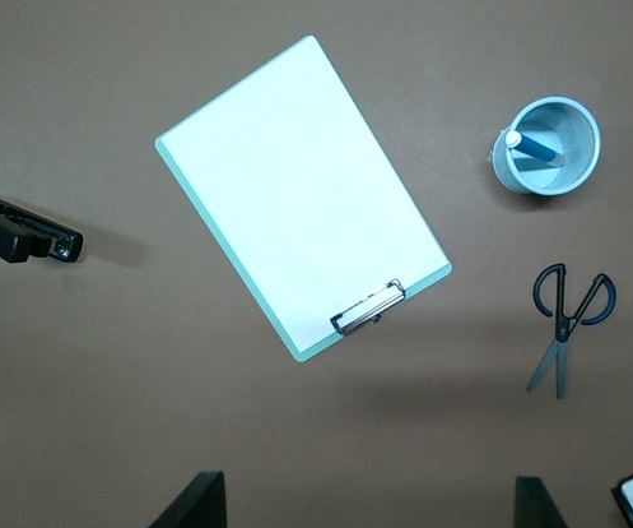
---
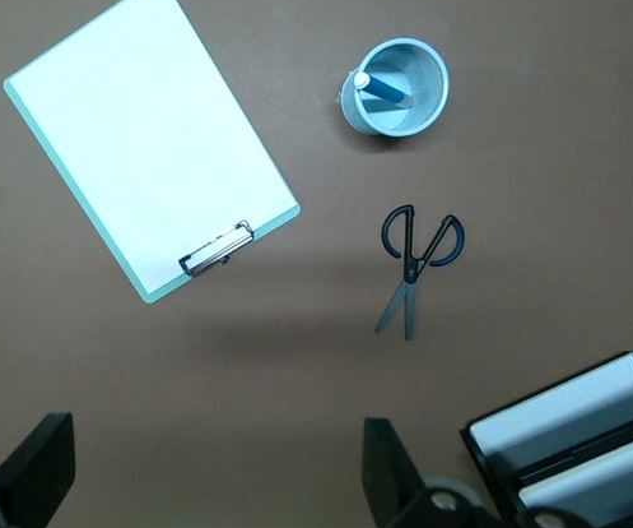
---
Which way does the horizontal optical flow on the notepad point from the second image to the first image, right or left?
right
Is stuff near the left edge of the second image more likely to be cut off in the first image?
no
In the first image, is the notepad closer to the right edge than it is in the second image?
yes
